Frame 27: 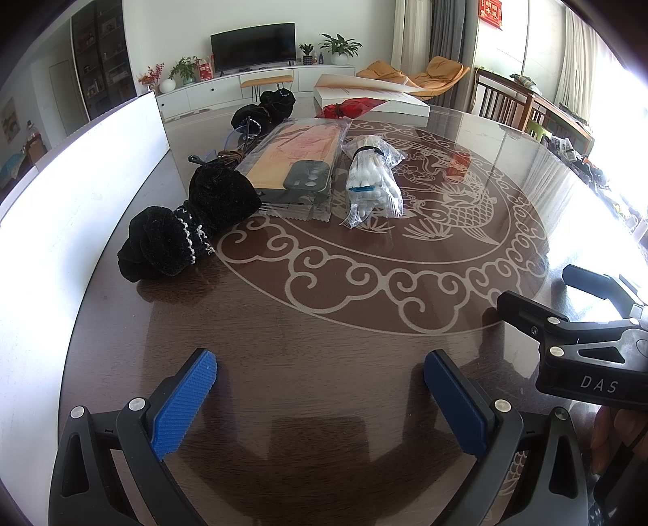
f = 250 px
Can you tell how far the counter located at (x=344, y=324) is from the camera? Around 12.9 centimeters
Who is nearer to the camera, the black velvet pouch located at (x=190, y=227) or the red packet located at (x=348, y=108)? The black velvet pouch
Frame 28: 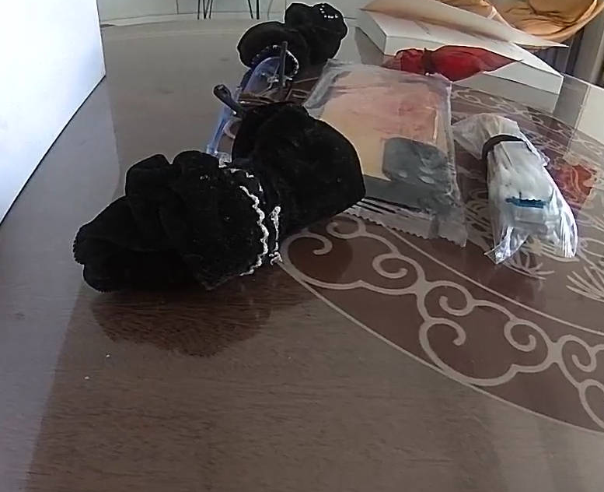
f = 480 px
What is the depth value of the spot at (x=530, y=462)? Around 12.7 centimeters
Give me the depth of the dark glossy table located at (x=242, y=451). Around 12.1 centimeters
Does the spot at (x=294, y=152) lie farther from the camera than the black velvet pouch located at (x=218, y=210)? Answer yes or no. Yes
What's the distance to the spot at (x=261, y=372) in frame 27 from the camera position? Around 11.5 centimeters
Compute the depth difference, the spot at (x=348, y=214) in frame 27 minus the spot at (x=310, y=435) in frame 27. Around 6.7 centimeters
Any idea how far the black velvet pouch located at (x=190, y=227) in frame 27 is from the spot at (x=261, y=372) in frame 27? Around 9.5 centimeters
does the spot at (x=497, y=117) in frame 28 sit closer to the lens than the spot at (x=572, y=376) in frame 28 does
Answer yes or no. No
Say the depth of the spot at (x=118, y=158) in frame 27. Around 17.5 centimeters
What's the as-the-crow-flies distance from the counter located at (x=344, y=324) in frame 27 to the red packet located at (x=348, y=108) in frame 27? Around 27.3 centimeters
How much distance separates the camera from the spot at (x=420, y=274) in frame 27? Around 14.8 centimeters
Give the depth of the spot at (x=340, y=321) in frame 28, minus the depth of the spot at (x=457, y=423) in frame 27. 9.1 centimeters
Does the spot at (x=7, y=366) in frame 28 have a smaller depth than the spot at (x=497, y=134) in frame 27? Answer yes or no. Yes
